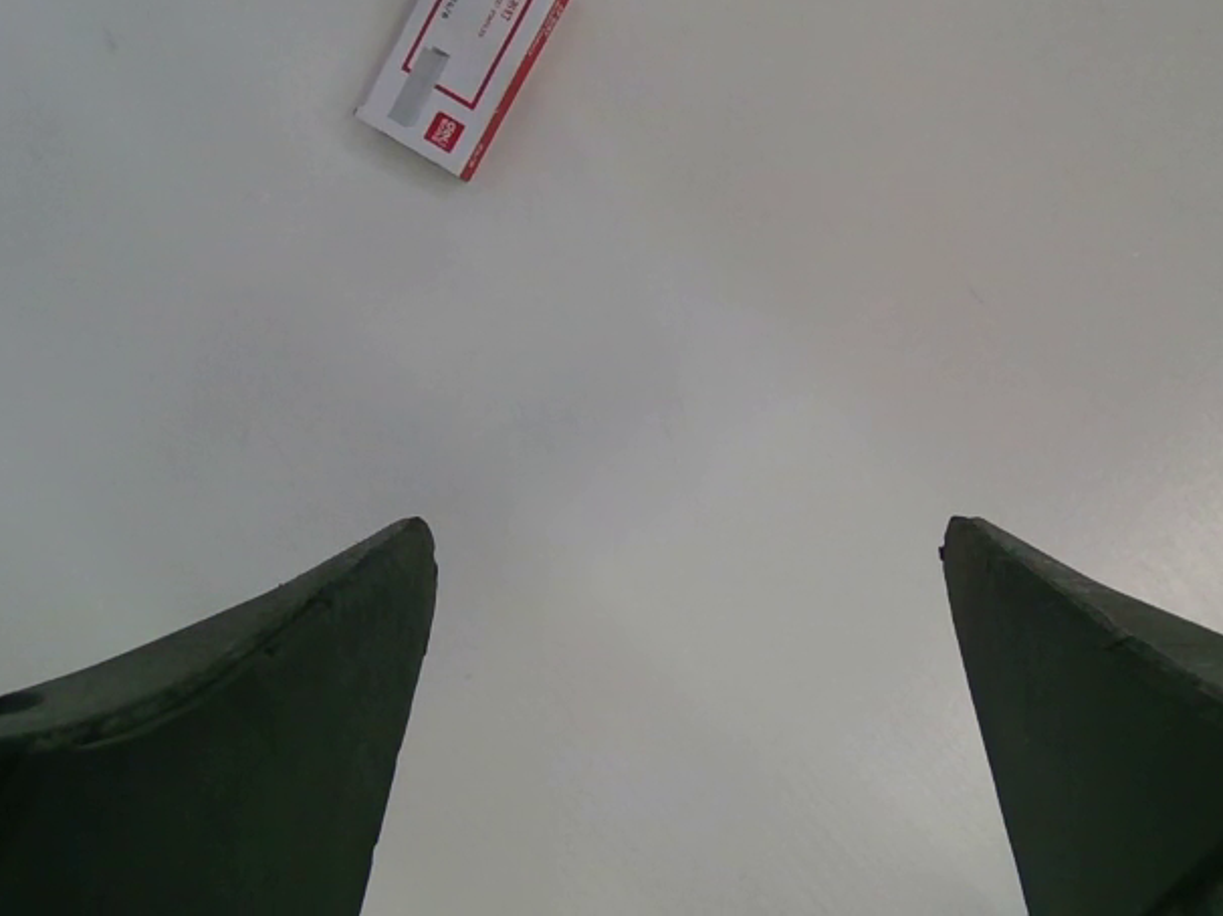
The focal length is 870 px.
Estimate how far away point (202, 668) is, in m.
0.084
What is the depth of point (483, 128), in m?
0.270
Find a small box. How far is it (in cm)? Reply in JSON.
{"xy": [489, 7], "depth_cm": 26.6}
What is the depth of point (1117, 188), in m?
0.260
